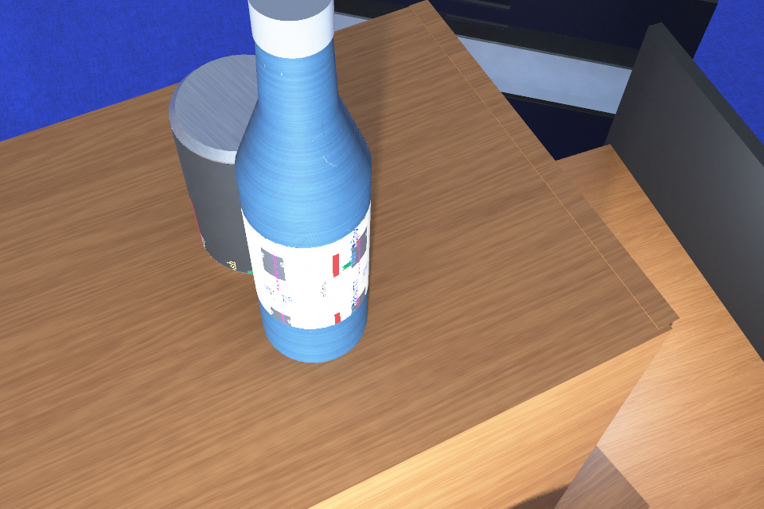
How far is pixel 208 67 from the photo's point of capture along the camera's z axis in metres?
0.443

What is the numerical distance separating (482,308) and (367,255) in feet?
0.339

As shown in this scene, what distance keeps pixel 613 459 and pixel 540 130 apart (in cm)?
86.9

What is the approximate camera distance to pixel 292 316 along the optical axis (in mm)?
431

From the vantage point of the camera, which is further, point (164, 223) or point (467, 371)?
point (164, 223)

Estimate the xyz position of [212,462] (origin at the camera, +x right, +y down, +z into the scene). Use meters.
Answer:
(-0.088, 0.107, 0.441)

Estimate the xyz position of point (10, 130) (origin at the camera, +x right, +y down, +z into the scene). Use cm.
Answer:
(-94.4, -31.5, 217.5)

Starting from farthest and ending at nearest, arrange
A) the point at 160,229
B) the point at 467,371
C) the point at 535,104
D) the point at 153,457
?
the point at 535,104 → the point at 160,229 → the point at 467,371 → the point at 153,457

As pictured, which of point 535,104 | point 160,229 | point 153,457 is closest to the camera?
point 153,457

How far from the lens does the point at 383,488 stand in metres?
0.467

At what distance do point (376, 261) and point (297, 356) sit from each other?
0.080 m

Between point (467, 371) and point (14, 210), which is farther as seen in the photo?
point (14, 210)

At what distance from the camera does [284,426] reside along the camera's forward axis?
17.83 inches

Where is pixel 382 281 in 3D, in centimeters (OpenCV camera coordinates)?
(0.0, 1.6, 50.4)

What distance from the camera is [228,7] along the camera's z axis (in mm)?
2449

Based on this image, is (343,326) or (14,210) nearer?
(343,326)

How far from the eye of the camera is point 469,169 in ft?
1.811

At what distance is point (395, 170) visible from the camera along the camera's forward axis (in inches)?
21.65

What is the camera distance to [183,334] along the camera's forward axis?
18.94 inches

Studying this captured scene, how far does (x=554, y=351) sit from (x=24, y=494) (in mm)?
289

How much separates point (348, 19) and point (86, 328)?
1474mm

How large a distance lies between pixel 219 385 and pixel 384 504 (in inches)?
4.70

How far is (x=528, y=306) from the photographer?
49.7cm
